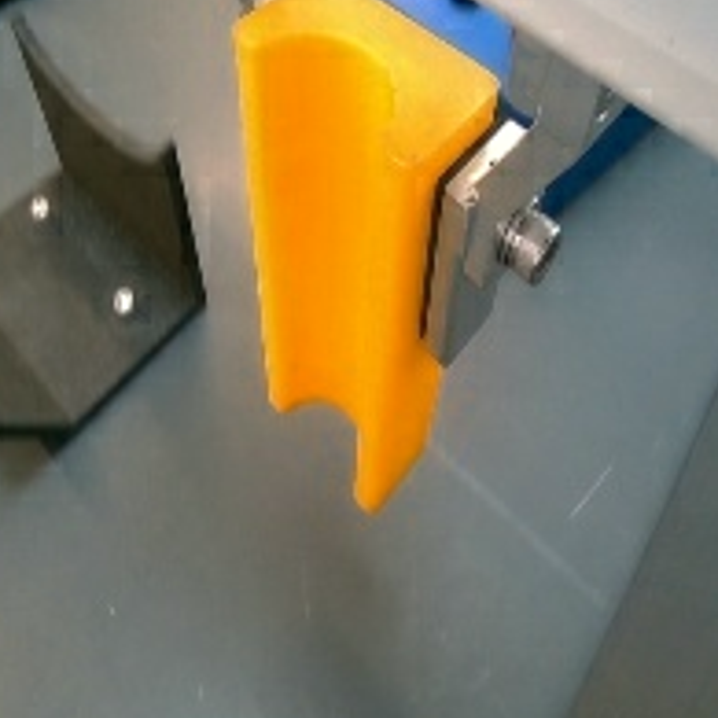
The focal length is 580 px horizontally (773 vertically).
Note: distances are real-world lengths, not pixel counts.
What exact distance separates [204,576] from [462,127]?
17.0cm

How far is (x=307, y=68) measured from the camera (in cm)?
12.5

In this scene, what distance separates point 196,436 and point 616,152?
26.8 centimetres

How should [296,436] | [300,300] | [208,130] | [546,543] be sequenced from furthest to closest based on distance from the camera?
[208,130]
[296,436]
[546,543]
[300,300]

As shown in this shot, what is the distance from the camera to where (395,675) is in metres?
0.210

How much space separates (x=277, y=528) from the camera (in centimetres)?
23.5

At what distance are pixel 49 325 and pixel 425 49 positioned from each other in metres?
0.224

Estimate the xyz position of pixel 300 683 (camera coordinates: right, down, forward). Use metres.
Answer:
(-0.021, 0.088, 0.208)

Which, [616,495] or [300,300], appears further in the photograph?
[616,495]

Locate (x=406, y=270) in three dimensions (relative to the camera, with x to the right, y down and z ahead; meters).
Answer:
(0.010, -0.014, 0.123)

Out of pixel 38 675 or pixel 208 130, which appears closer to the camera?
pixel 38 675

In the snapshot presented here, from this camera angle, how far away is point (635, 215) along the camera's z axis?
32.6 cm

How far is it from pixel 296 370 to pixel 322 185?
53 mm

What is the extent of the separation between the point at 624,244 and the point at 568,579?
0.507ft

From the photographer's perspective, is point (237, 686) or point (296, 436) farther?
point (296, 436)

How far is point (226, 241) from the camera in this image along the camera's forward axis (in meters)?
0.309

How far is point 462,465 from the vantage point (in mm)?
250

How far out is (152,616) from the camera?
0.217m

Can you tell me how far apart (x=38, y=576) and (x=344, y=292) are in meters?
0.158

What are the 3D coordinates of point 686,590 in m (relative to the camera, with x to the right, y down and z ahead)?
(0.115, 0.061, 0.202)

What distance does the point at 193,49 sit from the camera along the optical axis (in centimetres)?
39.4

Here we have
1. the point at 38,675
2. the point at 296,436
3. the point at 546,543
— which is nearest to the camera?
the point at 38,675

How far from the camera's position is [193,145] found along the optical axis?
0.346m
